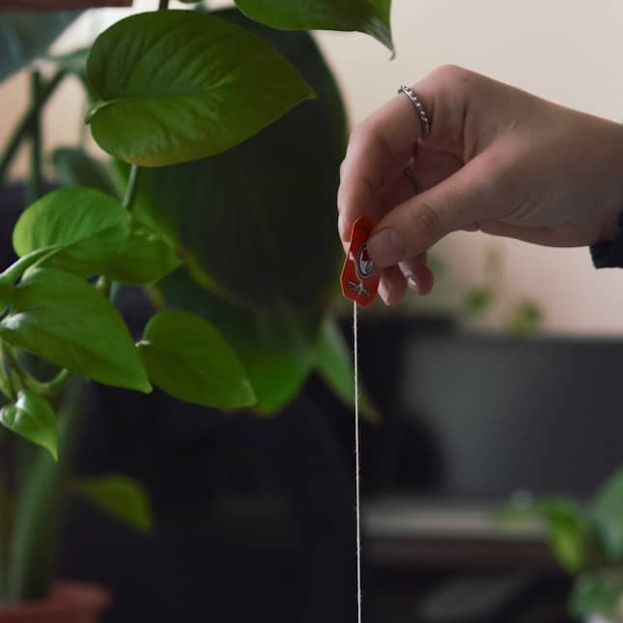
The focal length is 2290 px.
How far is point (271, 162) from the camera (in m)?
1.138
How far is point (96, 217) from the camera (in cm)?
82.4
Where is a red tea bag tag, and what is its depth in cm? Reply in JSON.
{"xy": [359, 266], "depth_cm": 86.8}
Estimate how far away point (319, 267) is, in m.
1.174
